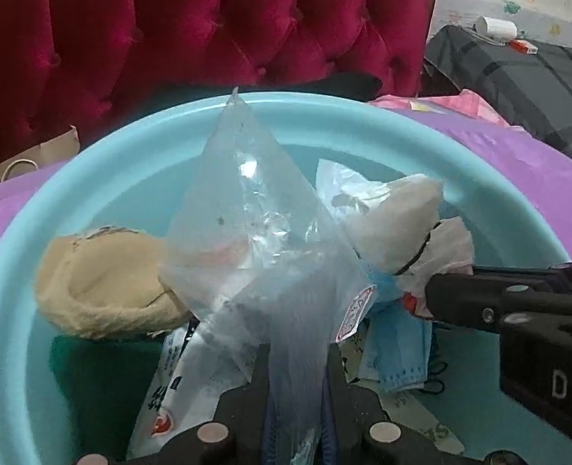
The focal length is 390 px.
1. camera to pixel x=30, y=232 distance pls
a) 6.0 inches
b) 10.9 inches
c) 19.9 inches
a) 6.0 inches
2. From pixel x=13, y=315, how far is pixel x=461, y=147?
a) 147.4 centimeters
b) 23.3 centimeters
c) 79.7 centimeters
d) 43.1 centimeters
b) 23.3 centimeters
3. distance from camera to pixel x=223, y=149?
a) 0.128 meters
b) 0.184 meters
a) 0.128 meters
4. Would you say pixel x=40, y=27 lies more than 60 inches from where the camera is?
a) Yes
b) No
b) No
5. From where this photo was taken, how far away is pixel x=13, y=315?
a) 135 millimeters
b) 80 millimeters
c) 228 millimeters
a) 135 millimeters
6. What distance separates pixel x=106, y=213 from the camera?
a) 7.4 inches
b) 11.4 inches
a) 7.4 inches
